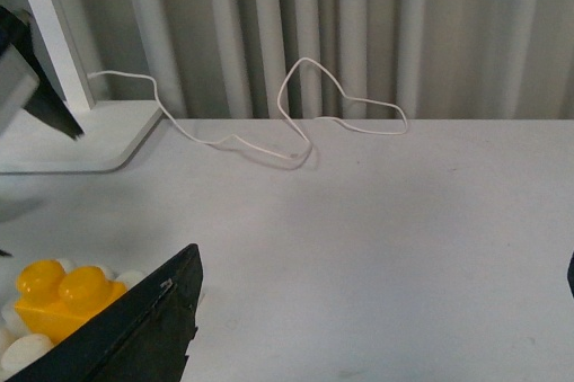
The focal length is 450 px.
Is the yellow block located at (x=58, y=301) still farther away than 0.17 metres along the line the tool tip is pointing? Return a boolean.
false
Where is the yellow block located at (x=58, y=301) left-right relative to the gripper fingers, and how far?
18.7 centimetres to the left
